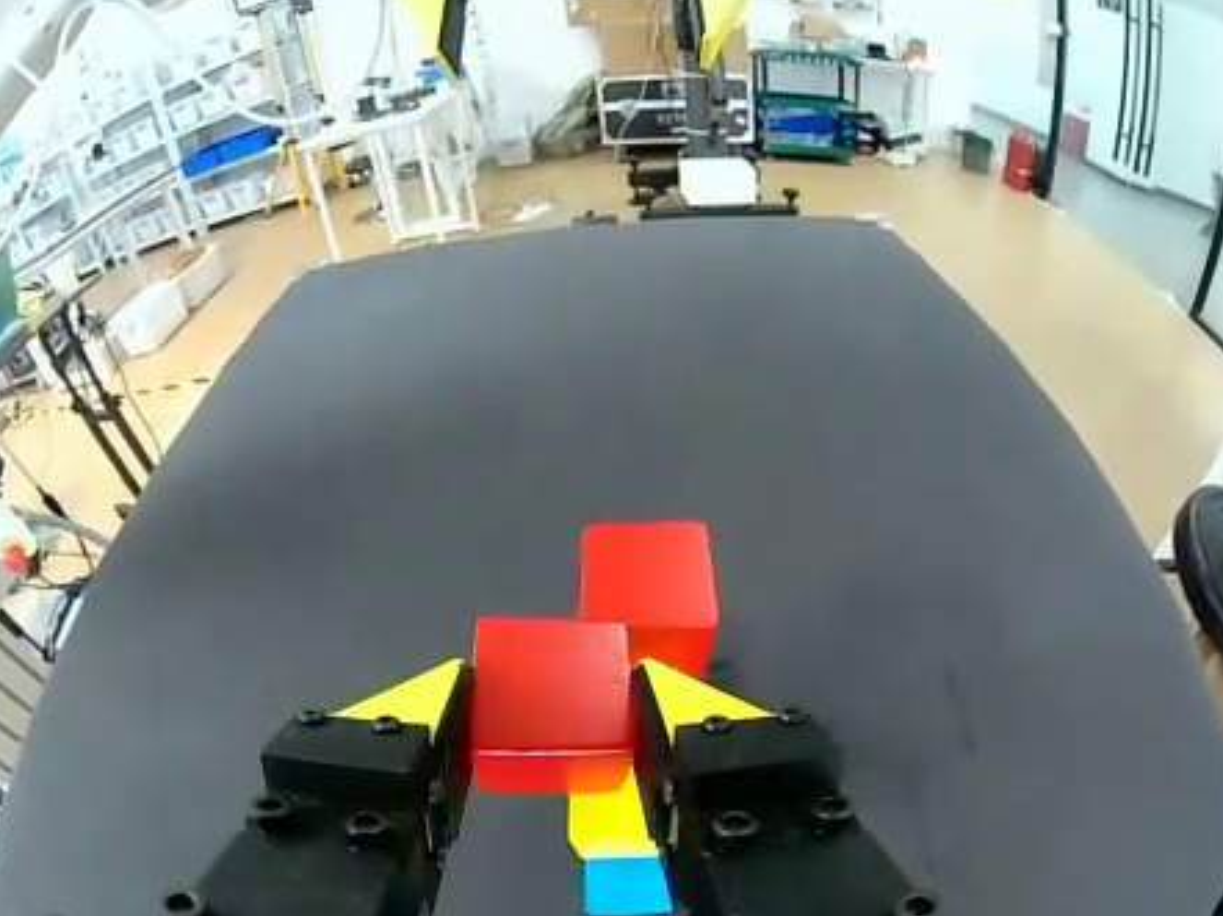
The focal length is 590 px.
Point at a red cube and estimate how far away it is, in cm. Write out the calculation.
Location: (646, 571)
Edge pixels: (582, 600), (715, 600)
Size in the image = 715 - 582 = 133 px
True size ~ 3.0 cm
Distance from the camera = focal length * true size / size in the image = 590 * 3.0 / 133 = 13.3 cm
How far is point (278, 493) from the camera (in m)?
0.339
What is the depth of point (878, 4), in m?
2.883
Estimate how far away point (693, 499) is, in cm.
30.2
